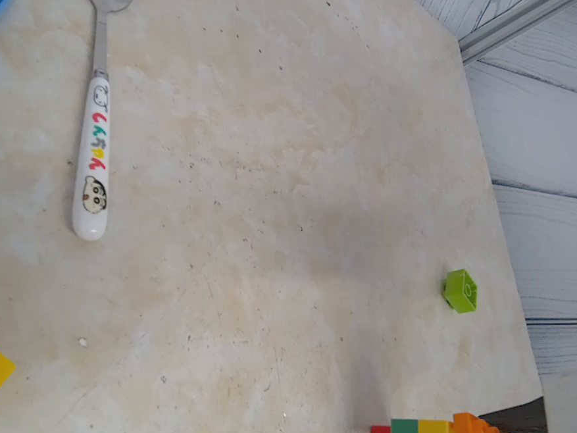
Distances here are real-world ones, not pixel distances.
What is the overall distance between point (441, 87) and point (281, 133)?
0.420 meters

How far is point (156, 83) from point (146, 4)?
5.1cm

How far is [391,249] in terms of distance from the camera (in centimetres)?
44.1

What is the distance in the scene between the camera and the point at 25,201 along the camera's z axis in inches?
7.39

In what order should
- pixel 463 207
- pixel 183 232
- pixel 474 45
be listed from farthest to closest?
pixel 474 45, pixel 463 207, pixel 183 232

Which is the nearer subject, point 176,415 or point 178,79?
point 176,415

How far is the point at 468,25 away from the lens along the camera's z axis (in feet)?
2.595

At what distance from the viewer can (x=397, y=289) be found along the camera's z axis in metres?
0.428

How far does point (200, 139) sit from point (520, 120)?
63.8 cm

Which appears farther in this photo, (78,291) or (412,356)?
(412,356)

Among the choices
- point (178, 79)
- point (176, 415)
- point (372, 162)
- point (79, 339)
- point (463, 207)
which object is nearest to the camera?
point (79, 339)

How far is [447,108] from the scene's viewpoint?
0.697m

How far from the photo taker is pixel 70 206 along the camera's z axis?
0.668 feet

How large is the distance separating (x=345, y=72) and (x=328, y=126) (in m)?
0.085

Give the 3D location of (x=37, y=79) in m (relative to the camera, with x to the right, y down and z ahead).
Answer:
(-0.122, -0.062, 0.209)

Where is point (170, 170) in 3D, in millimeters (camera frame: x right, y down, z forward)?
(-70, -24, 258)

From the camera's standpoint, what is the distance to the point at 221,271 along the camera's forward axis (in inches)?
10.47

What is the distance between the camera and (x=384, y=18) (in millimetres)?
595

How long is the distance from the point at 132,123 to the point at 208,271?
9.0cm

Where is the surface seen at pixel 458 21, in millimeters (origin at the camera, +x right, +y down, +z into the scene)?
(264, -285, 776)

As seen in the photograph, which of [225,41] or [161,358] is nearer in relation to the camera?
[161,358]

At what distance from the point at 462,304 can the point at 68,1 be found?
1.454 ft

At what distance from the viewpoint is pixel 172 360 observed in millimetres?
221
